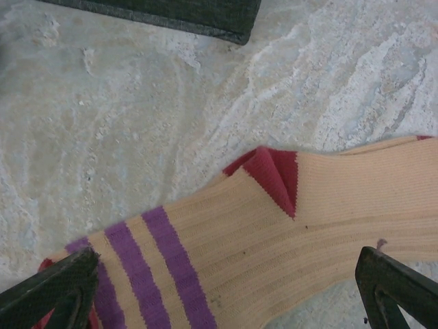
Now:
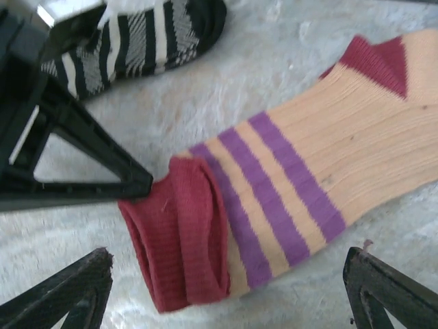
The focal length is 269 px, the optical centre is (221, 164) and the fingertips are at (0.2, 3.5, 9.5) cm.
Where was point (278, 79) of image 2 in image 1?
[69, 119]
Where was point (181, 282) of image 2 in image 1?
out of view
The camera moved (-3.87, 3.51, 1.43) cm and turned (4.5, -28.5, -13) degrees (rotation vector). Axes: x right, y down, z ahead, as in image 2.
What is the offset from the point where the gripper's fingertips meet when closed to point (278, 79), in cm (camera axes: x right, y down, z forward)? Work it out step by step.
Same point in image 1: (69, 119)
Lens distortion: small
With the camera's turn undone = (69, 119) rotated by (-4.5, 28.5, 13) degrees = (226, 130)
Disparity in x = 226 − 278 = -52 px
Pixels from centre = 226 − 221 = 5 px
Depth = (focal length × move right − pixels from centre × move ahead) / disparity = (269 × (-3.87) − 5 × 1.43) / (-52) = (-1041.03 − 7.15) / (-52) = -1048.18 / (-52) = 20.2 cm
Right of the camera = (x − centre x) × depth / focal length = (278 − 221) × 20.2 / 269 = 4.3 cm
Down from the camera = (y − centre y) × depth / focal length = (79 − 164) × 20.2 / 269 = -6.4 cm
Offset = (right, down, depth) − fingertips = (4.3, -6.4, 20.2) − (0.2, 3.5, 9.5) = (4.1, -9.9, 10.7) cm
Would closing now pinch that exact spot? no
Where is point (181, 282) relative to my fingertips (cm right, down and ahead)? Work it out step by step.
Same point in image 1: out of view, so can't triangulate
Estimated depth ≈ 13.6 cm
Right of the camera = (x − centre x) × depth / focal length = (181 − 221) × 13.6 / 269 = -2.0 cm
Down from the camera = (y − centre y) × depth / focal length = (282 − 164) × 13.6 / 269 = 6.0 cm
Offset = (right, down, depth) − fingertips = (-2.0, 6.0, 13.6) − (0.2, 3.5, 9.5) = (-2.2, 2.5, 4.1) cm
Would closing now pinch that exact spot? no
